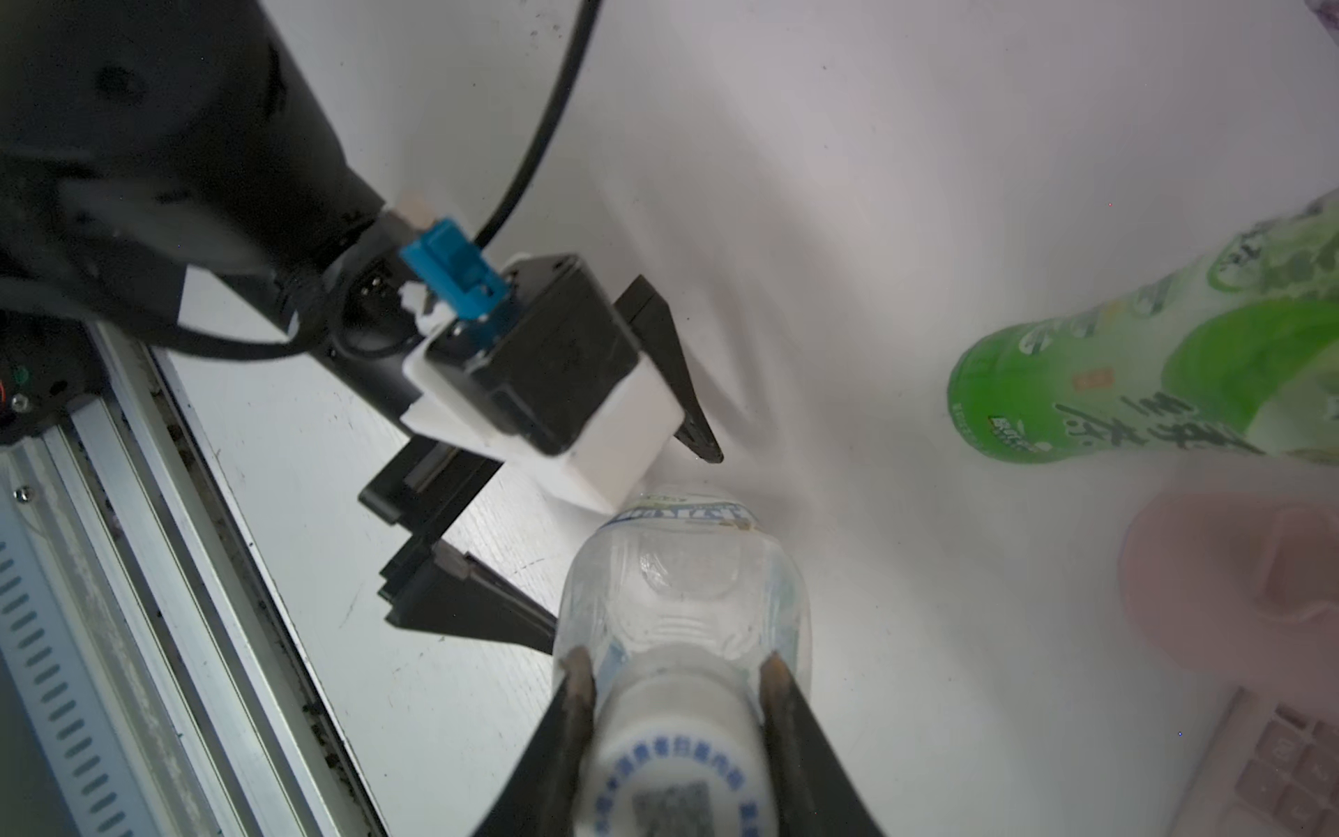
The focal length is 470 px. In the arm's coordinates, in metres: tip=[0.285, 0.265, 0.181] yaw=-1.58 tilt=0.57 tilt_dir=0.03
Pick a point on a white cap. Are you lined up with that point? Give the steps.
White cap: at (678, 768)
Where the gripper would land: (677, 683)
Error right in the picture ≈ 0.001 m
Error up in the picture ≈ 0.000 m
Picture right, in the arm's axes = (cos(yaw), sin(yaw)) = (cos(-1.58), sin(-1.58)) = (-0.009, -1.000)
Picture up, in the arm's axes = (-sin(yaw), cos(yaw)) = (1.000, -0.009)
Move = error right × picture right + error up × picture up = 0.001 × (-0.009, -1.000) + 0.000 × (1.000, -0.009) = (0.000, -0.001) m
Target = tip + move = (0.285, 0.265) + (0.000, -0.001) = (0.285, 0.264) m
Distance to move = √(0.000² + (-0.001)²) = 0.001 m
Lined up (within 0.02 m)? 0.001 < 0.02, so yes
